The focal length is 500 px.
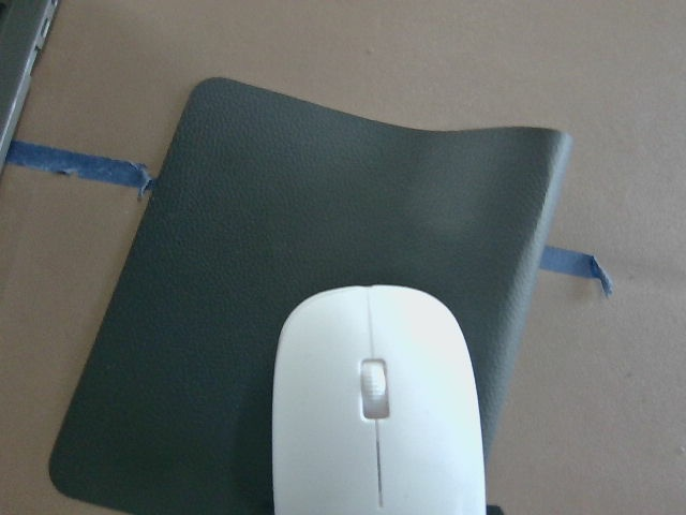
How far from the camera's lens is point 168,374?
0.17 metres

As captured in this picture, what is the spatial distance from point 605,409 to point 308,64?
179mm

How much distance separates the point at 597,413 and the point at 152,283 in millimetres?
172

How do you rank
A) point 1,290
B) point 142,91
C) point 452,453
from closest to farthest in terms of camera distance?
point 452,453, point 1,290, point 142,91

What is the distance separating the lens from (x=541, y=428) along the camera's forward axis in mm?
184

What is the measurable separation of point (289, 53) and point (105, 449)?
16.5 centimetres

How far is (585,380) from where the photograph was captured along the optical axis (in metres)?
0.19

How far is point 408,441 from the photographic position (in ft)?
0.42

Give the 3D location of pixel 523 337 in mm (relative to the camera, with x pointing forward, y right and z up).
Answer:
(192, 69, -30)

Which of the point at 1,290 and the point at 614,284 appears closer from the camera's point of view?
the point at 1,290

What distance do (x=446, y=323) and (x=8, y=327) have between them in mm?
150

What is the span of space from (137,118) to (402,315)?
0.433 ft

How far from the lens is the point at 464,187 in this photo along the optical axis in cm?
19.0

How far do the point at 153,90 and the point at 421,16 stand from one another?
118 millimetres

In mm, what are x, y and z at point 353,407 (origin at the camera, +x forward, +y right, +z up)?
(131, 3, -38)

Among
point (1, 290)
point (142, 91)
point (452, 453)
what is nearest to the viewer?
point (452, 453)

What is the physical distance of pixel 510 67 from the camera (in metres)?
0.22

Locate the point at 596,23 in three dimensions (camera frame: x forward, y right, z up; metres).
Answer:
(0.225, 0.115, 0.108)

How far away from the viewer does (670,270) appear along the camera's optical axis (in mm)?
203

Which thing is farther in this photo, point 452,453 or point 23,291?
point 23,291

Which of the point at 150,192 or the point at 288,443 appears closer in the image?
the point at 288,443

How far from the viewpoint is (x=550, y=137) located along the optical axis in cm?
18.4

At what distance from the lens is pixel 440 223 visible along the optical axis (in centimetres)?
18.8
